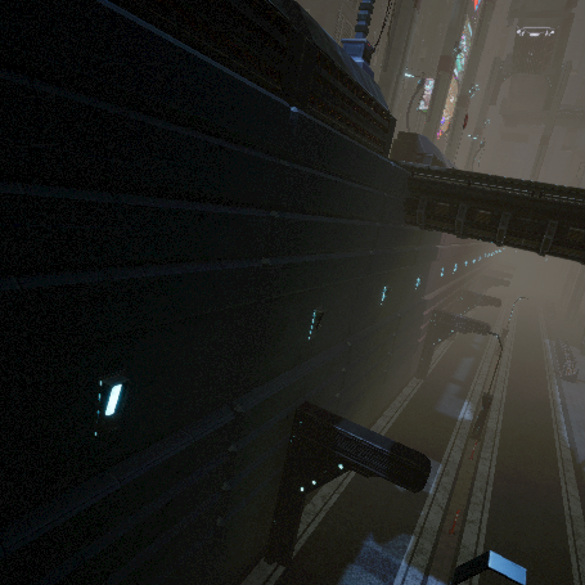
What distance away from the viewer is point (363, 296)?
14.0 metres

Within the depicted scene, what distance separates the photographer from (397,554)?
13.2 metres

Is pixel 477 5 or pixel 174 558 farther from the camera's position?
pixel 477 5

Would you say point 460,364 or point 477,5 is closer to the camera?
point 460,364

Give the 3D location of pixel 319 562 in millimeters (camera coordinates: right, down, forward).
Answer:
(849, 8059, 12466)

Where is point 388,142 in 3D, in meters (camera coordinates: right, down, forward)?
(3.06, -4.72, 12.63)

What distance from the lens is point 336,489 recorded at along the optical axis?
15672 millimetres

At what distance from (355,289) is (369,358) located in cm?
415

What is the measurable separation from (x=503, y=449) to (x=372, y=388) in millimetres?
8552

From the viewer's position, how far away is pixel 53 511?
5.55 m

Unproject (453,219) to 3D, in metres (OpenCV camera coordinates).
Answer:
(5.52, -2.51, 13.68)

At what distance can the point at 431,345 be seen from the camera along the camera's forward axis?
2689 centimetres

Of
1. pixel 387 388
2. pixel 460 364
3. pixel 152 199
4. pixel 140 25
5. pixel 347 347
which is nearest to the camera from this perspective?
pixel 140 25

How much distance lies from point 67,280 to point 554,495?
21023 mm

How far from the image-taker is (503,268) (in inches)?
3032

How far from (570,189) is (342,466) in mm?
9737

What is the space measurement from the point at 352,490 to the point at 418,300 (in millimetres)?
11313

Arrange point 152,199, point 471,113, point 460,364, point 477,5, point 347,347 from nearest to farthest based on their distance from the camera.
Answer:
point 152,199 → point 347,347 → point 460,364 → point 477,5 → point 471,113

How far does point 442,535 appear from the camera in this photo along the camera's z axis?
1424 centimetres

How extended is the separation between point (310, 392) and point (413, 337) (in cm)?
1284

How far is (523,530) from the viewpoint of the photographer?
1516 cm

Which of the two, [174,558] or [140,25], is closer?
[140,25]

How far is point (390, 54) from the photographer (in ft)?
68.7
